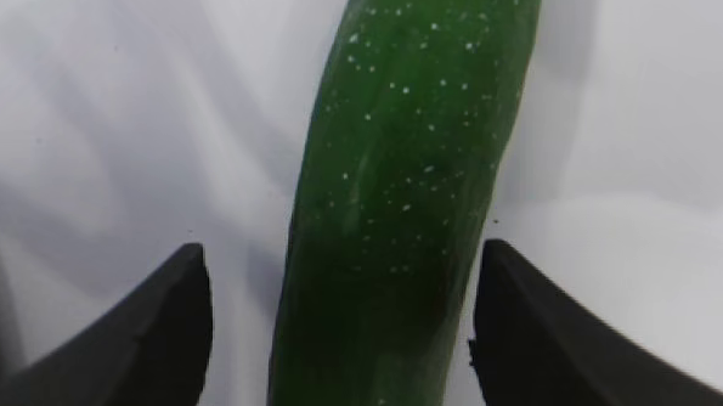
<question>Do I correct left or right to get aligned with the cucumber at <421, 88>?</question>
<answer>Right.</answer>
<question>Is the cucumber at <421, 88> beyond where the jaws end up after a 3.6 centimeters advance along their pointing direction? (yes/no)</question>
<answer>No.</answer>
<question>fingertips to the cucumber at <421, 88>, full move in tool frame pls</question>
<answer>Right by 1.7 centimeters, up by 3.6 centimeters and forward by 1.7 centimeters.</answer>
